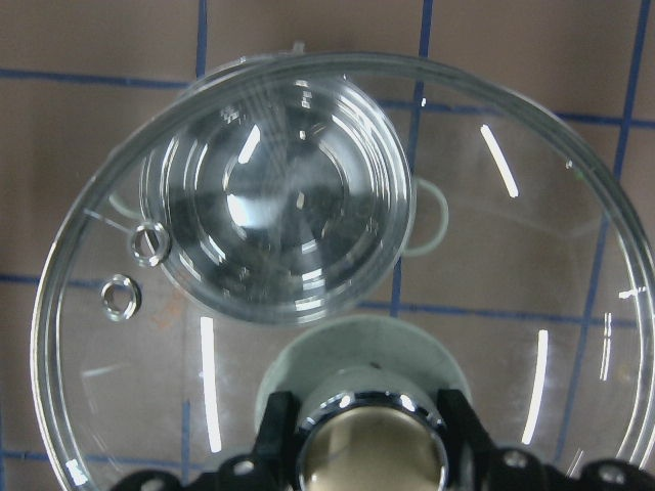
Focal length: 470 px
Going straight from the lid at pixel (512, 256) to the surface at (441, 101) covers 198 millimetres.
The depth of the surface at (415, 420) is 127 millimetres.
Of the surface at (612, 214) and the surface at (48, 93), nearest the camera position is the surface at (612, 214).
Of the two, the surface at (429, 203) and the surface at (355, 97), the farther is the surface at (429, 203).
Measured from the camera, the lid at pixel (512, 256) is 559 millimetres away.
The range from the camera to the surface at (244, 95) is 184 millimetres.
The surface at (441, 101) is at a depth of 530 millimetres.
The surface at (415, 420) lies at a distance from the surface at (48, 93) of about 564 millimetres.
